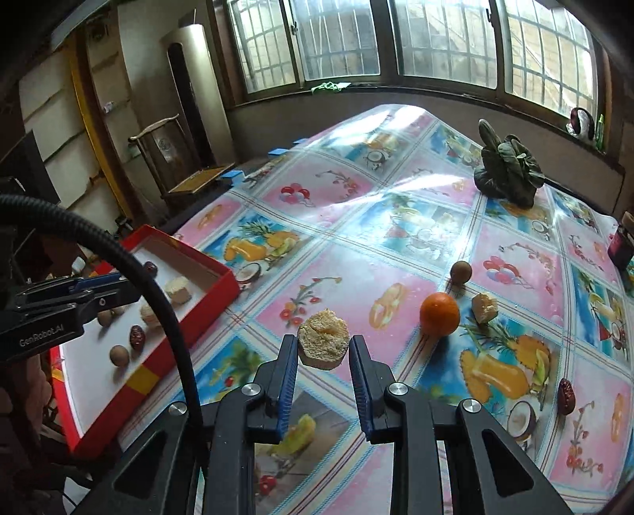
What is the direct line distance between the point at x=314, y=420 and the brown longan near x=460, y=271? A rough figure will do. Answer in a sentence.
The distance is about 7 inches.
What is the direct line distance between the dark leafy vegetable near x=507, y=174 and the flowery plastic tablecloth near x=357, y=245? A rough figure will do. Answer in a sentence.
The distance is about 12 inches.
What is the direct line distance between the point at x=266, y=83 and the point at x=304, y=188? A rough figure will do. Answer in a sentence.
The distance is about 77 inches.
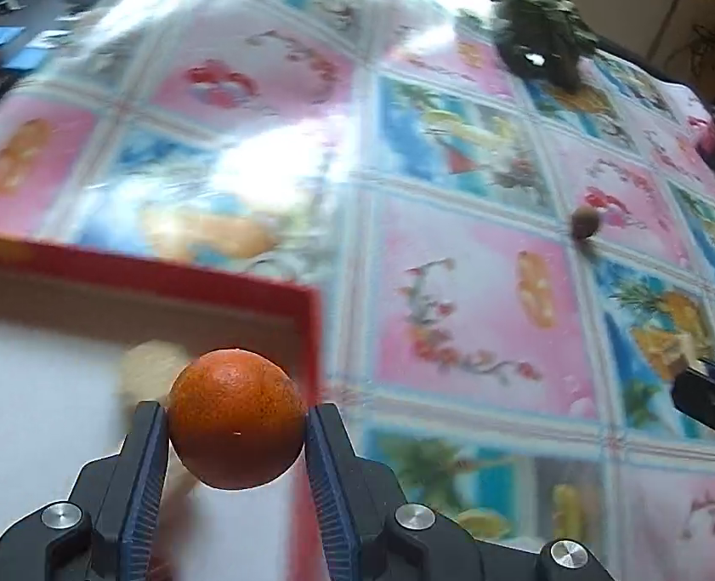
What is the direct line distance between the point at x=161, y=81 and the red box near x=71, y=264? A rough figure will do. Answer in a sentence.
The distance is about 6 inches.
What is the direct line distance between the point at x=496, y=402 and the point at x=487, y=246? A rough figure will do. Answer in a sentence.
The distance is about 4 inches.
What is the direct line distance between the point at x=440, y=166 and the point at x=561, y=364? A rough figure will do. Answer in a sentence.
The distance is about 6 inches.
